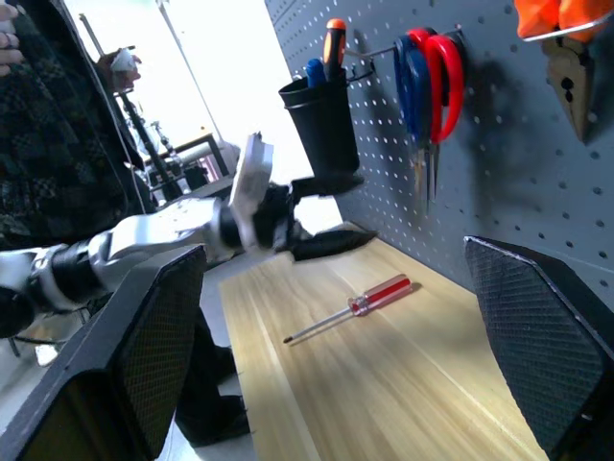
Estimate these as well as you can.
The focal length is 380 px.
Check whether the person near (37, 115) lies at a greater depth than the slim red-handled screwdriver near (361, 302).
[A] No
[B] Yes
[B] Yes
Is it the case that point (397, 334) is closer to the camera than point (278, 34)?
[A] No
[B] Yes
[B] Yes
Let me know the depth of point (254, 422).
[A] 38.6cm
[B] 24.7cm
[A] 38.6cm
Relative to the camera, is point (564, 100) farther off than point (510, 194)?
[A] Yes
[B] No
[B] No
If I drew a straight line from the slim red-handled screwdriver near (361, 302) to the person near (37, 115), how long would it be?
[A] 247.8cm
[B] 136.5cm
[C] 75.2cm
[C] 75.2cm
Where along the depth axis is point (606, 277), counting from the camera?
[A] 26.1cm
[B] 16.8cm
[A] 26.1cm
